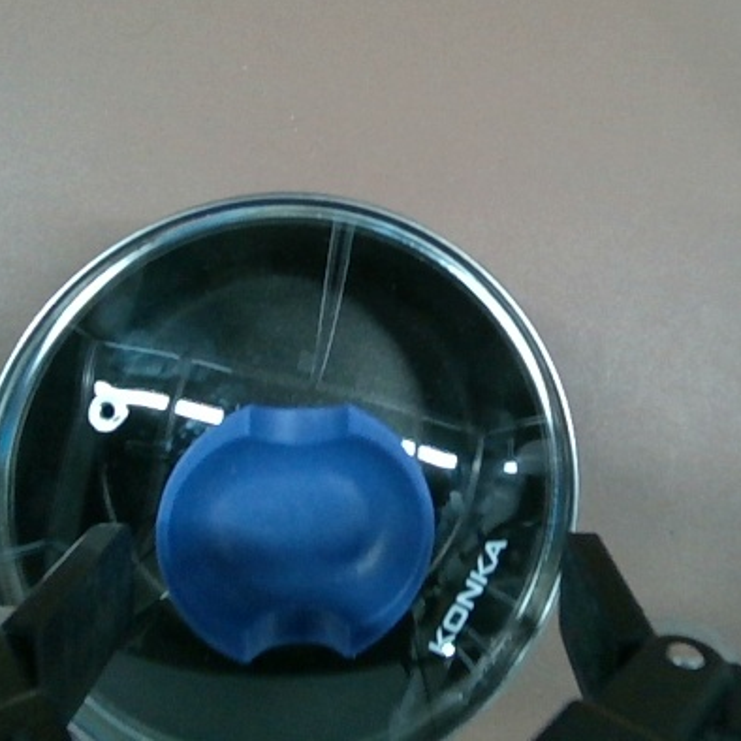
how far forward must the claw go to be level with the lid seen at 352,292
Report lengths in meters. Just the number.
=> 0.128
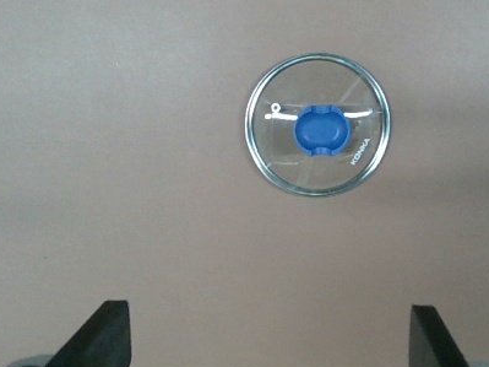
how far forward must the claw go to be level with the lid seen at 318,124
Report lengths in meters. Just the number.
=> 0.360
